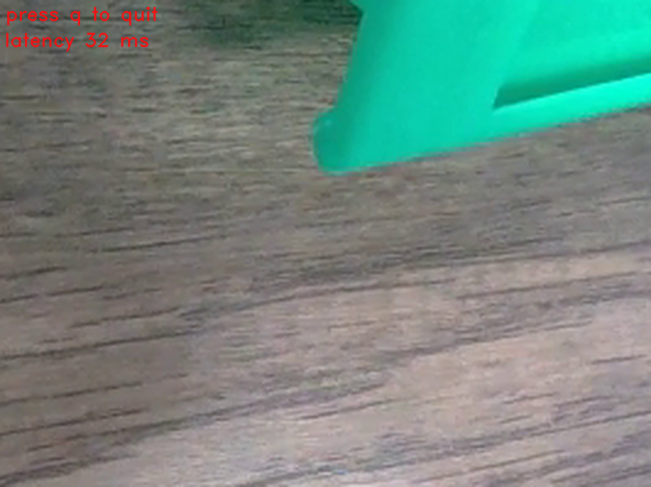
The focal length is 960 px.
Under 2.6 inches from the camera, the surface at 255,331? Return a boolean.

false

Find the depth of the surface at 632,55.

~4.5 inches

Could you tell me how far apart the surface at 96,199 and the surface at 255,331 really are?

~1.1 inches

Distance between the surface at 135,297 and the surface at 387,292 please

~1.5 inches

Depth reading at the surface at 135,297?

~4.8 inches

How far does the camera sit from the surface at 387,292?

~5.5 inches

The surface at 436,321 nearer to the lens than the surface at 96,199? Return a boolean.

false

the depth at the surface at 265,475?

~5.1 inches

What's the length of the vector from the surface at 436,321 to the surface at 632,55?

~1.8 inches

